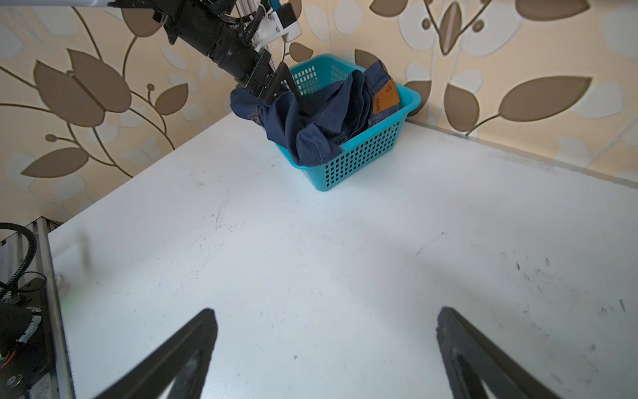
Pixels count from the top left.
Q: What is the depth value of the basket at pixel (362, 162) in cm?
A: 44.0
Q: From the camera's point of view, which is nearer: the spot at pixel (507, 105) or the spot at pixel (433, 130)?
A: spot at pixel (507, 105)
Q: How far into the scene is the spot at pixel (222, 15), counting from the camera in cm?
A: 33.9
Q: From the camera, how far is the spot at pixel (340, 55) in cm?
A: 58.2
